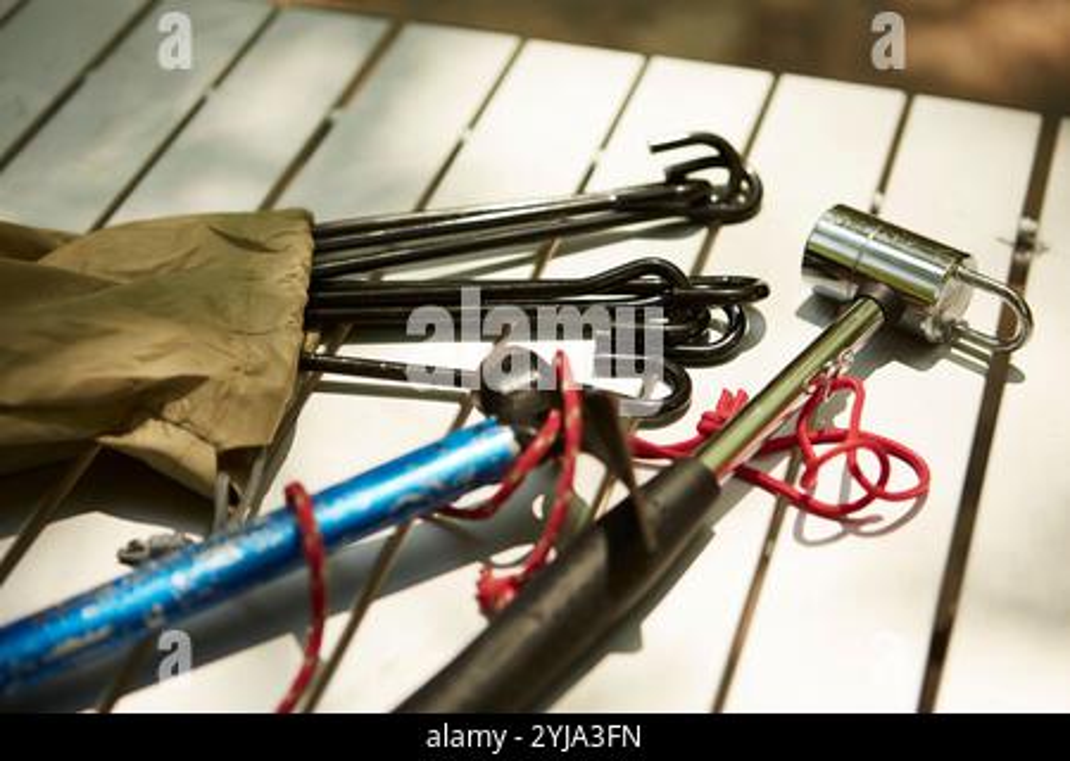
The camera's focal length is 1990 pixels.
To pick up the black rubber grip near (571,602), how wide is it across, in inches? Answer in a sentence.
From the image, the width of the black rubber grip near (571,602) is estimated at 1.1 inches.

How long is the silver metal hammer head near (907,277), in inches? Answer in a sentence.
Taking its longest dimension, the silver metal hammer head near (907,277) measures about 3.4 inches.

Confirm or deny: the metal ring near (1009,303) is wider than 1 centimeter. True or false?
True

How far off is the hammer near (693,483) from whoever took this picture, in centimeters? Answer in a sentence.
The z-distance from the camera to the hammer near (693,483) is 62.1 centimeters.

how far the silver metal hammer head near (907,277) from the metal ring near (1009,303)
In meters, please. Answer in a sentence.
The 3D distance between the silver metal hammer head near (907,277) and the metal ring near (1009,303) comes to 0.038 meters.

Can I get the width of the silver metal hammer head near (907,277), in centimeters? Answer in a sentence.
For the silver metal hammer head near (907,277), the width is 3.2 centimeters.

